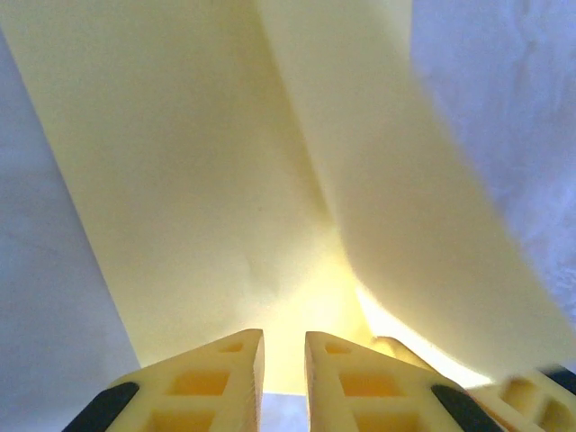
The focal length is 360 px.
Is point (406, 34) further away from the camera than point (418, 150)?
No.
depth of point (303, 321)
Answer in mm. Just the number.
119
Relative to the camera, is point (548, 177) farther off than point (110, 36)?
Yes.
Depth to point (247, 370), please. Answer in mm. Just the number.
69
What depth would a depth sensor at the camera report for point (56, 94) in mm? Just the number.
62
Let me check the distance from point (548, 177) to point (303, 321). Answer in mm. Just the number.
182
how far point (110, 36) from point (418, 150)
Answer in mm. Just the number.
102
